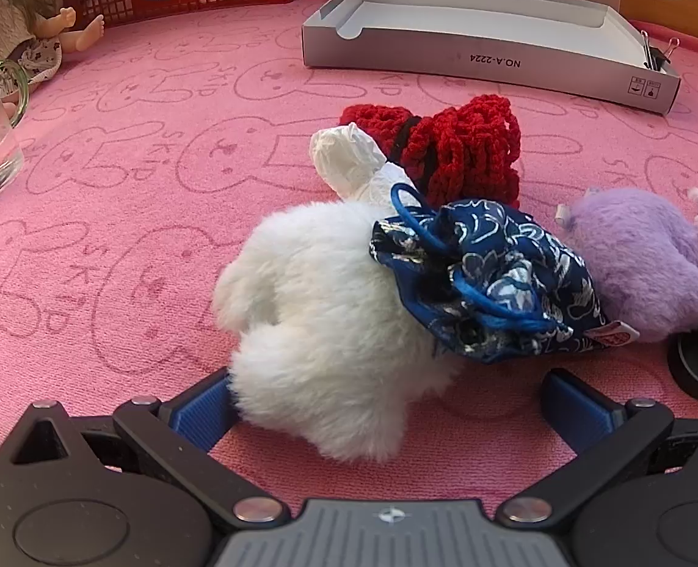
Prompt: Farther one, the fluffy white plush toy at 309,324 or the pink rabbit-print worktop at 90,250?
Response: pink rabbit-print worktop

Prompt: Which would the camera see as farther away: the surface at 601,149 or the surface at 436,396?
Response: surface at 601,149

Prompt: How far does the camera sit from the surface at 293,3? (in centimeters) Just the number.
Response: 48.6

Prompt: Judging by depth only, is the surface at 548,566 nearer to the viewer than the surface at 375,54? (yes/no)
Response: Yes

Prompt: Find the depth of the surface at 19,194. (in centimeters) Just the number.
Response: 25.1

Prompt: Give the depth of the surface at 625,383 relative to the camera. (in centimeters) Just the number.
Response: 14.5

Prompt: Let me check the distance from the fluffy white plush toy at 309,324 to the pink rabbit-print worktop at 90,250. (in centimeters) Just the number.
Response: 14.9

